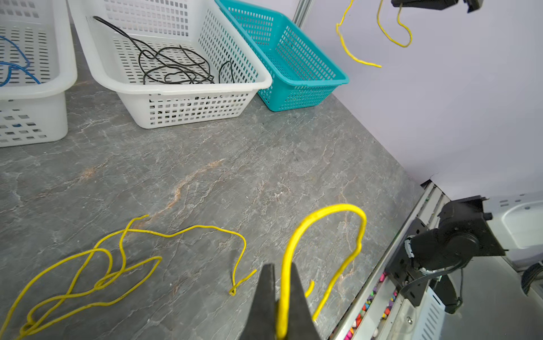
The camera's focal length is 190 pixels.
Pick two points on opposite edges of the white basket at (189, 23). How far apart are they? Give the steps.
Actual size ≈ 26.1 cm
Opposite edges: (88, 64), (262, 64)
Apparent size = 262 − 88 = 174 px
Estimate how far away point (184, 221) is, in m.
0.27
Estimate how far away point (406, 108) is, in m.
0.60
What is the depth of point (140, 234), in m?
0.24
